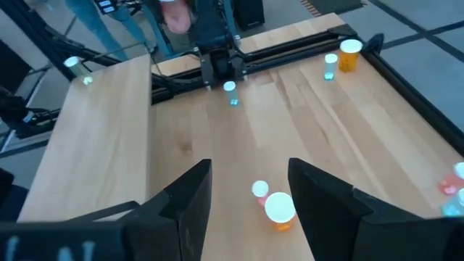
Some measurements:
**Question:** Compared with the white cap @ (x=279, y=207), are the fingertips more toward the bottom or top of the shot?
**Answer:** top

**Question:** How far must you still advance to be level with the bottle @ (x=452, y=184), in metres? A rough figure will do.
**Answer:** 0.23 metres

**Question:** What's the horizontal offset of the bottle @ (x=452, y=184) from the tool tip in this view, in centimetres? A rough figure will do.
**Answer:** right 35 centimetres

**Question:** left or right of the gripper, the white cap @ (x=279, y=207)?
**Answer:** right

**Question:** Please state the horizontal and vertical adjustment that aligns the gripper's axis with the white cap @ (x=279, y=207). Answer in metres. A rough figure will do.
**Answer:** right 0.06 metres, down 0.18 metres

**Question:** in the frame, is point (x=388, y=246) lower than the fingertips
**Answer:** yes

